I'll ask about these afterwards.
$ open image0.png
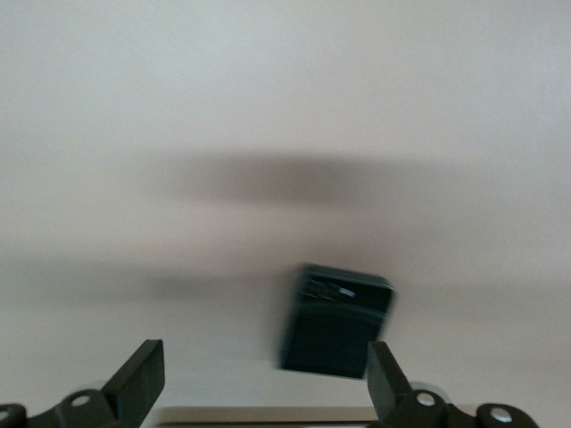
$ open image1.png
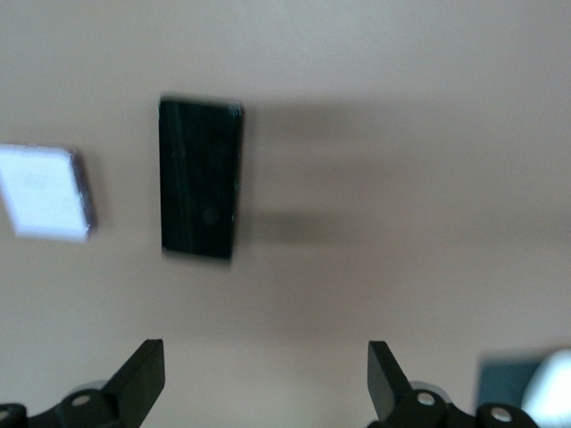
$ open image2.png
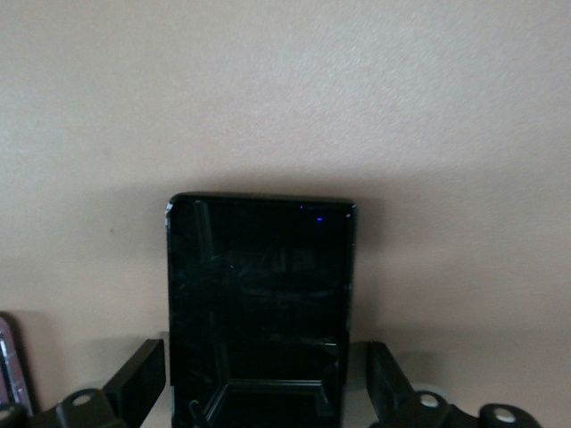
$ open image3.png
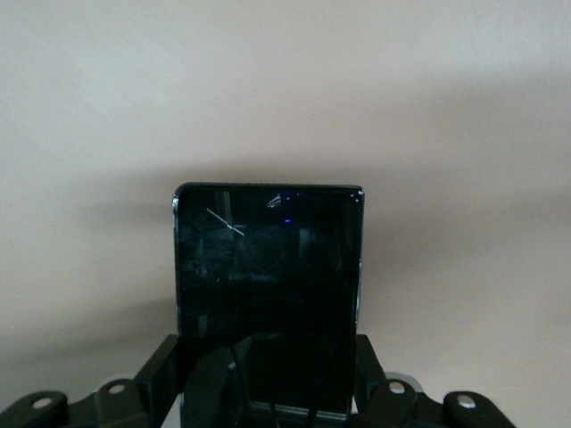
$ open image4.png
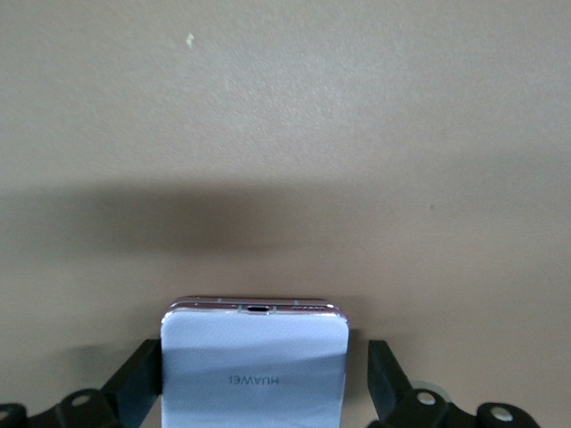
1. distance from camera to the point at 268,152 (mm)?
138 mm
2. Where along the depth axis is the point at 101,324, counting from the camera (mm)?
142 mm
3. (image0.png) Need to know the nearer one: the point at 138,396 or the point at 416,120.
the point at 138,396
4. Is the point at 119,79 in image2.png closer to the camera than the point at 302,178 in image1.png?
yes
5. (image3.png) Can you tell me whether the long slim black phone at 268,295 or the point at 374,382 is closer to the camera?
the point at 374,382
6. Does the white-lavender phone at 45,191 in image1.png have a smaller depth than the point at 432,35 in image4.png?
no
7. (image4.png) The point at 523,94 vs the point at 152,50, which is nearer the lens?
the point at 152,50
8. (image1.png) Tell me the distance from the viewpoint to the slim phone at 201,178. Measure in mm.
309 mm
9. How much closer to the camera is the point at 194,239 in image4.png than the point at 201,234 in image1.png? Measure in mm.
197 mm
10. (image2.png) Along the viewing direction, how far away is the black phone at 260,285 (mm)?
124 mm
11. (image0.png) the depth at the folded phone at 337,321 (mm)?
245 mm
